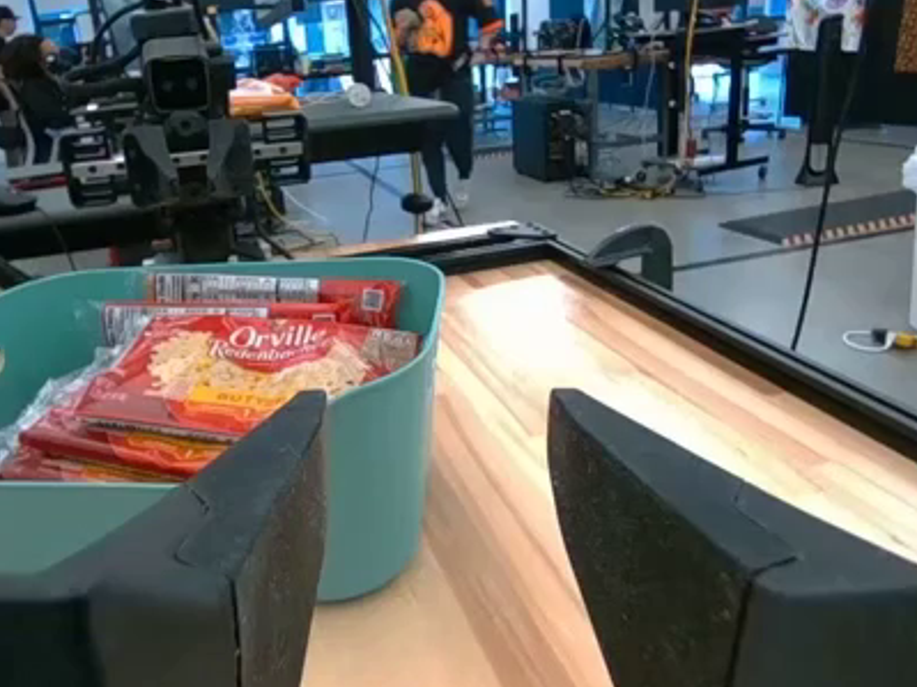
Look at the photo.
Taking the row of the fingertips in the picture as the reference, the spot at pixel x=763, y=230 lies above it.
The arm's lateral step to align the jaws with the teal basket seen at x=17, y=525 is 0.175 m left.
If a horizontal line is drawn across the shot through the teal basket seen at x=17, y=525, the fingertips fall above it.
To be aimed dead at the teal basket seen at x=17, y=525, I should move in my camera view down.
